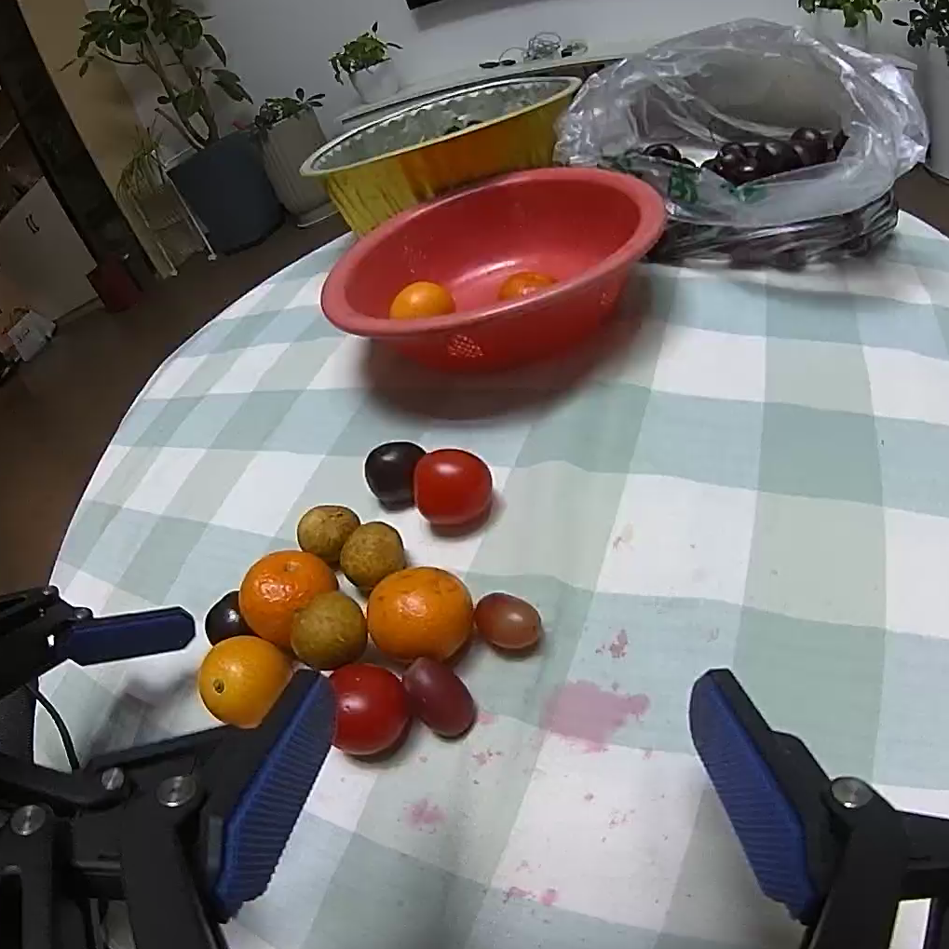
Query: the orange at pixel <422, 605>, width
Result: Roughly 36 millimetres.
Query: How wide is the red tomato at pixel <453, 483> from the gripper's point of view?
Result: Roughly 31 millimetres.
Query: Which is farther away in this picture, the red tomato at pixel <453, 483> or the faint pink stain at pixel <582, 711>?
Result: The red tomato.
Query: Tell me which of the red colander bowl at pixel <577, 227> and the orange at pixel <422, 605> is more distant from the lens.
Result: The red colander bowl.
